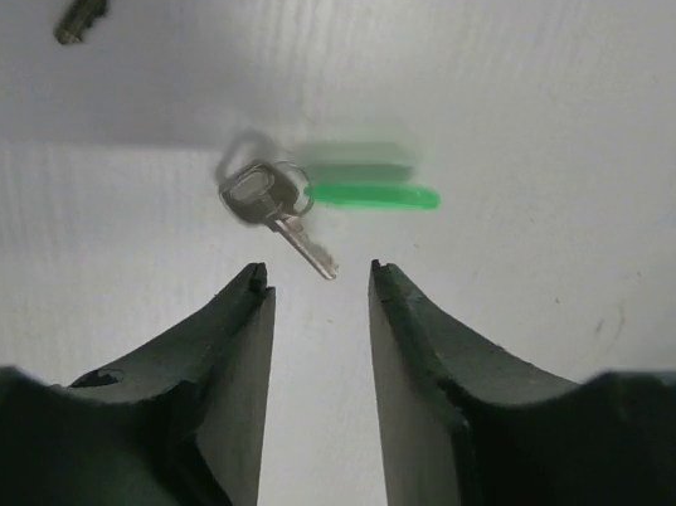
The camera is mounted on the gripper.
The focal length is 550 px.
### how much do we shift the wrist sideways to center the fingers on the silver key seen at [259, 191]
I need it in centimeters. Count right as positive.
-2.4

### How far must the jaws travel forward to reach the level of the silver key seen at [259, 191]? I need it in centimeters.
4.4

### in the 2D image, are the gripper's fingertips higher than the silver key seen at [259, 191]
no

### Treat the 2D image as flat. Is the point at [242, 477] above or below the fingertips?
below

